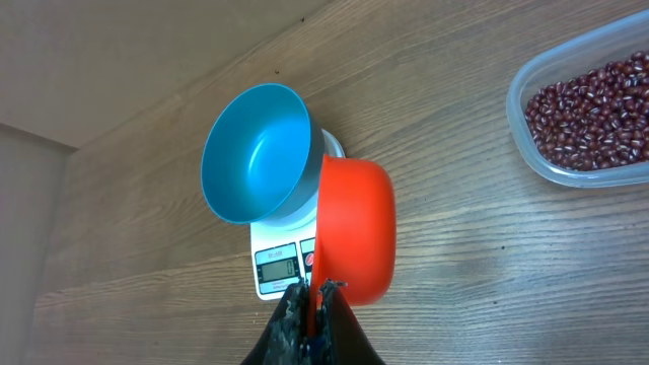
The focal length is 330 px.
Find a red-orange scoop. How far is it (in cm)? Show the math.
Pixel: (357, 212)
Opposite edges: (315, 245), (394, 252)
Size in the image = sqrt((394 - 315)^2 + (252 - 245)^2) = 79 px
Actual size: about 2.7 cm
Distance from the camera = focal length * actual size / size in the image = 330 * 2.7 / 79 = 11.3 cm
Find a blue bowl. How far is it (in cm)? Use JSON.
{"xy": [265, 145], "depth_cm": 45.0}
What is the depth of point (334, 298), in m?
0.080
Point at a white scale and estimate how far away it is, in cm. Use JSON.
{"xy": [282, 237], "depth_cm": 42.0}
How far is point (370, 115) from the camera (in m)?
0.427
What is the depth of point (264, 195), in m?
0.429
